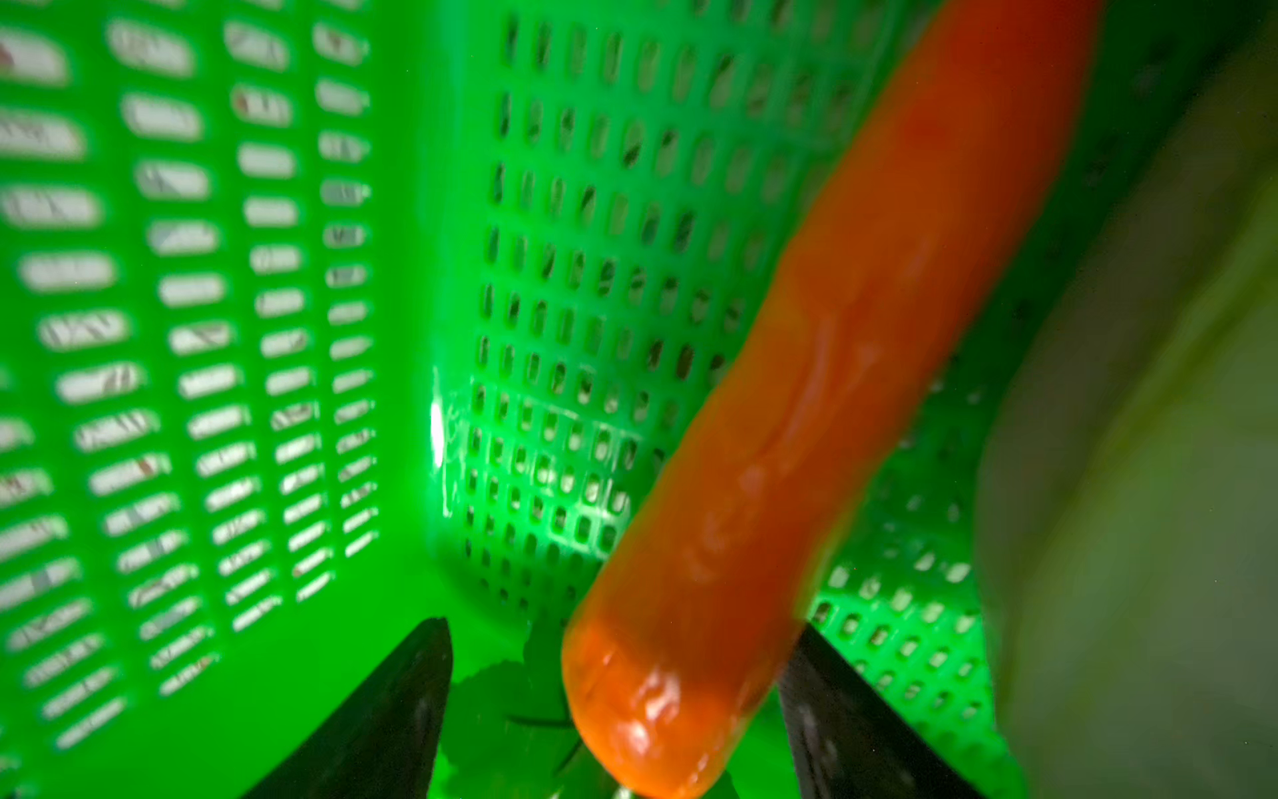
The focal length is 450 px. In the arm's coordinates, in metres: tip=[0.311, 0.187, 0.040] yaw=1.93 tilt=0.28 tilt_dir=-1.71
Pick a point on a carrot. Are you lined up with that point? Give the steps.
Carrot: pixel (685, 625)
Spot straight below the gripper: (610, 645)
Gap right in the picture ≈ 0.015 m
Gap up in the picture ≈ 0.021 m
Picture right, in the arm's axes = (cos(yaw), sin(yaw)) = (cos(1.93), sin(1.93)) = (-0.352, 0.936)
Picture up, in the arm's axes = (-sin(yaw), cos(yaw)) = (-0.936, -0.352)
Move = gap right × picture right + gap up × picture up = 0.015 × (-0.352, 0.936) + 0.021 × (-0.936, -0.352) = (-0.025, 0.007) m
New position = tip + move = (0.311, 0.187) + (-0.025, 0.007) = (0.286, 0.194) m
Distance to move = √((-0.025)² + 0.007²) = 0.026 m
Lined up (within 0.02 m)? 0.026 ≥ 0.02, so no
